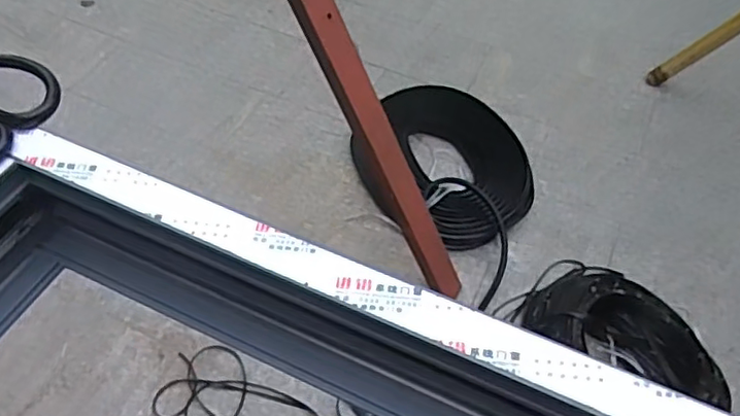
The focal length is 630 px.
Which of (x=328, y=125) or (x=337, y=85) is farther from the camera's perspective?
(x=328, y=125)

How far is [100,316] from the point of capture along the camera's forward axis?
1.60 meters

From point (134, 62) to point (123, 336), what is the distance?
1.07 m

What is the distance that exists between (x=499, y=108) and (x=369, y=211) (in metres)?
0.61

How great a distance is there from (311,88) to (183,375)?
105.4 centimetres

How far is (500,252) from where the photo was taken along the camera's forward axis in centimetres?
174.8

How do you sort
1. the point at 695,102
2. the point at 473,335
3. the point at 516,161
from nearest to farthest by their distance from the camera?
the point at 473,335 → the point at 516,161 → the point at 695,102

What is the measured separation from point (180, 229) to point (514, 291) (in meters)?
1.44

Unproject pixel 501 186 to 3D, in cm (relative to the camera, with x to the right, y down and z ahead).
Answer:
(38.8, -6.2, 187.2)

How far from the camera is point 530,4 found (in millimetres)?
2600

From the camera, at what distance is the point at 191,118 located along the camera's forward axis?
207.7cm

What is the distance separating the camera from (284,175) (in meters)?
1.93

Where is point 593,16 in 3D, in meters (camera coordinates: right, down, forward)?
(0.911, -0.780, 2.586)

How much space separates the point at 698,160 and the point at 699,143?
0.09 metres

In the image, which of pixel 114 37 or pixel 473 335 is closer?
pixel 473 335

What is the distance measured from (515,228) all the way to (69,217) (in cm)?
153.8

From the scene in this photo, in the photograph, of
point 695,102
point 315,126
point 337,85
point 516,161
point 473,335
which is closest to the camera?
point 473,335

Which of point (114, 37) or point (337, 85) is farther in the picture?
point (114, 37)

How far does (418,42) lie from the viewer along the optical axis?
7.709 feet

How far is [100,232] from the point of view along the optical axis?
1.456 feet

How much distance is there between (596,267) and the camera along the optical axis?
1.75m

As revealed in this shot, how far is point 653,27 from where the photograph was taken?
99.65 inches

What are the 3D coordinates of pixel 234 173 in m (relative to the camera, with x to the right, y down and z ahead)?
(-0.413, -0.105, 1.930)
